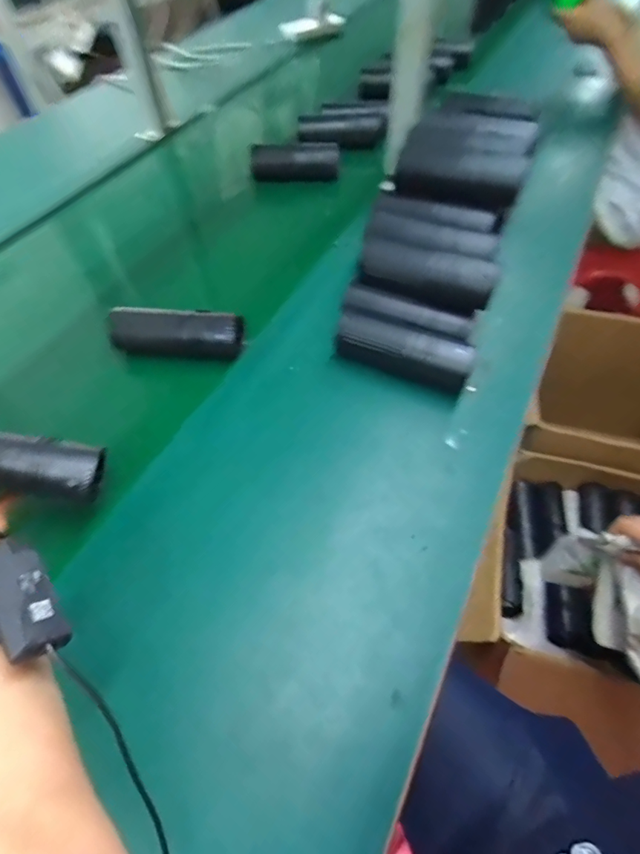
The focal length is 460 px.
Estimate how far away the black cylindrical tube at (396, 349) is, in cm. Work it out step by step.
Edge pixels: (336, 335), (470, 373)
Real span ≈ 16.5 cm
Span in pixels = √((470 - 336)² + (373 - 335)²) = 139 px
Depth = focal length · real span / span in pixels = 460 · 16.5 / 139 = 54.6 cm
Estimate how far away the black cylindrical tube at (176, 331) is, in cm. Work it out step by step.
Edge pixels: (108, 330), (243, 338)
Real span ≈ 17.0 cm
Span in pixels = √((243 - 108)² + (338 - 330)²) = 135 px
Depth = focal length · real span / span in pixels = 460 · 17.0 / 135 = 57.9 cm
